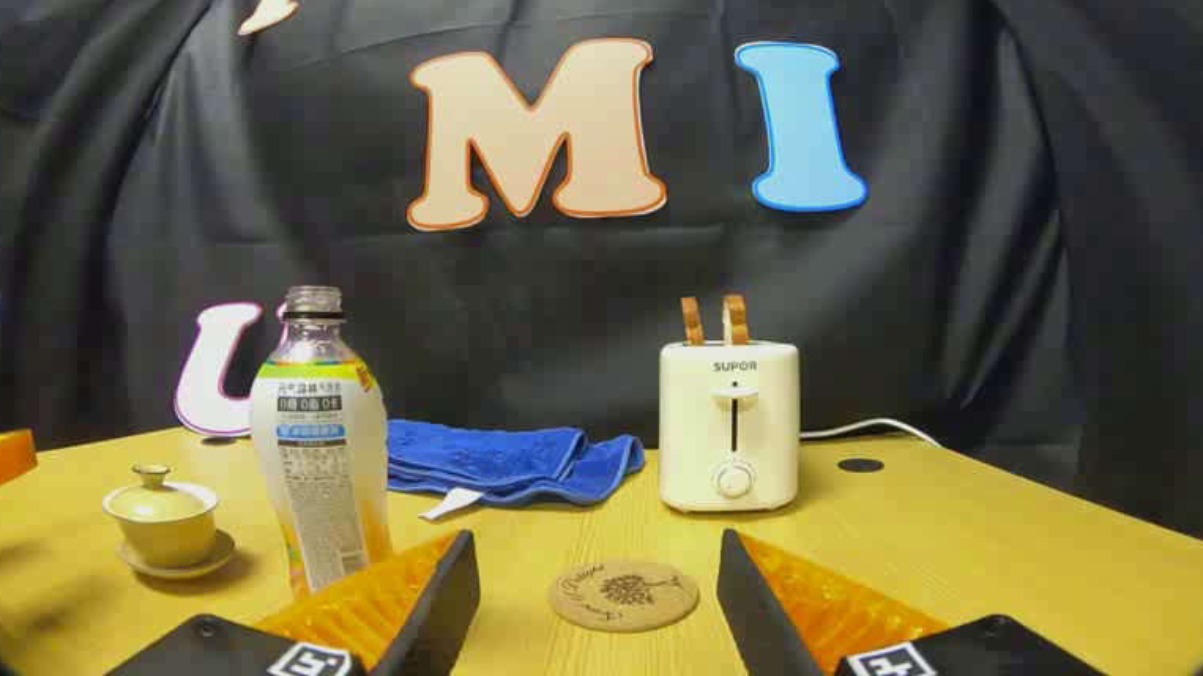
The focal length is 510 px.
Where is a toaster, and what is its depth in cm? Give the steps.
Location: (729, 424)
Edges: (659, 426), (798, 426)
Span in pixels = 798 - 659 = 139 px
Actual span ≈ 12.7 cm
Distance from the camera = focal length × actual span / span in pixels = 510 × 12.7 / 139 = 46.6 cm
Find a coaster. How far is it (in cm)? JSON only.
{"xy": [625, 594], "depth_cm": 29.6}
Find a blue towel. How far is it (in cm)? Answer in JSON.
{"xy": [505, 459], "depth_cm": 57.1}
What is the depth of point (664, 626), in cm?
25.6
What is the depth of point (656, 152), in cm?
73.8
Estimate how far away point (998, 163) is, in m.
0.620
